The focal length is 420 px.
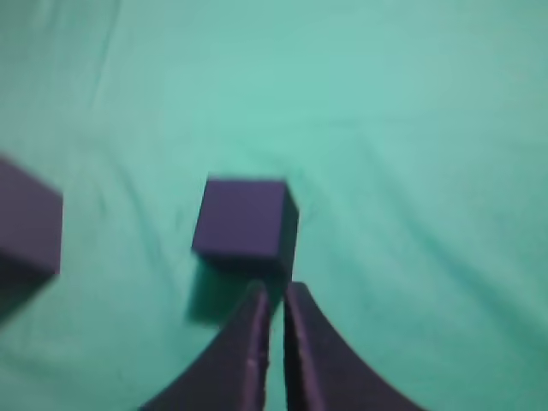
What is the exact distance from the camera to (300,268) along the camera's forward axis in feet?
0.950

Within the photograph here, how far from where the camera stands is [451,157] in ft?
0.999

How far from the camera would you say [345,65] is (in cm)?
36.2

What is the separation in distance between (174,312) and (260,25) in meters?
0.274

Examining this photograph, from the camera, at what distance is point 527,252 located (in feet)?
0.873

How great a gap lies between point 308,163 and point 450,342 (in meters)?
0.155

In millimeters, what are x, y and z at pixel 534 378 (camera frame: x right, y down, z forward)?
(145, 105, 237)

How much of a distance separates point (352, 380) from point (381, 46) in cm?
34.0

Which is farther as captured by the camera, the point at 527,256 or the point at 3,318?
the point at 3,318

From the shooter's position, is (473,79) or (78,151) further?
(78,151)

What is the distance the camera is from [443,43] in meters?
0.353

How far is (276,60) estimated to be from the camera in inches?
14.98

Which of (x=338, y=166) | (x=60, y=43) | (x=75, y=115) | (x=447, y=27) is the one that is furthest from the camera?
(x=60, y=43)

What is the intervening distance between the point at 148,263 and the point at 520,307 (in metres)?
0.249

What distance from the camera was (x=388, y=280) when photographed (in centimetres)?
27.5

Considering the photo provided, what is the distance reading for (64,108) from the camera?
0.406 metres

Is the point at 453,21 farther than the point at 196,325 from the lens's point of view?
Yes

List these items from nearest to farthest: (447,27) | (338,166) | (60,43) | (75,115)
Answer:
1. (338,166)
2. (447,27)
3. (75,115)
4. (60,43)

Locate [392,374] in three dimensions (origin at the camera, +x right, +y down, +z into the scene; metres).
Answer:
(0.069, 0.110, 0.252)

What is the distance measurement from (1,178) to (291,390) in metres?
0.287

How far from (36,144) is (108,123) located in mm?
71

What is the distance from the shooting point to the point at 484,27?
13.83 inches

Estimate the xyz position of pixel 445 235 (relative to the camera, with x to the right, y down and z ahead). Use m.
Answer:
(0.113, 0.030, 0.281)
